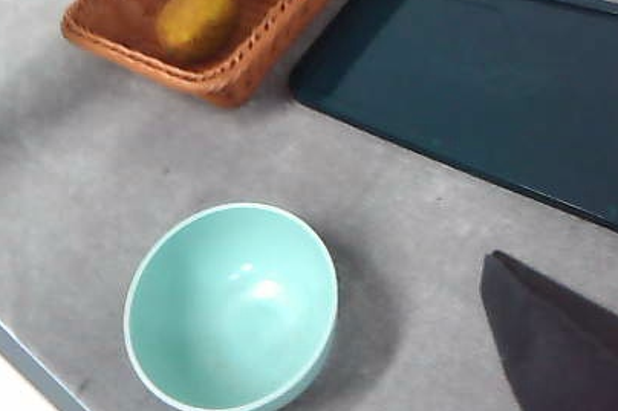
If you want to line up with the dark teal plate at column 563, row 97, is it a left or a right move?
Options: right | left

right

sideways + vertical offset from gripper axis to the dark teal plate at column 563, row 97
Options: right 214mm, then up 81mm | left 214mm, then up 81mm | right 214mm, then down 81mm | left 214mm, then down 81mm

right 214mm, then down 81mm

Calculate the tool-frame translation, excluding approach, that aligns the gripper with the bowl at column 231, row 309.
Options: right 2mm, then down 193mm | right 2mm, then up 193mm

right 2mm, then down 193mm

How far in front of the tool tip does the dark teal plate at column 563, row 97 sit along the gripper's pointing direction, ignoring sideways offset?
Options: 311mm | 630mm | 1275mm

311mm

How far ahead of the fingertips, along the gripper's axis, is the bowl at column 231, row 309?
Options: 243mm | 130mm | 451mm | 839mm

243mm

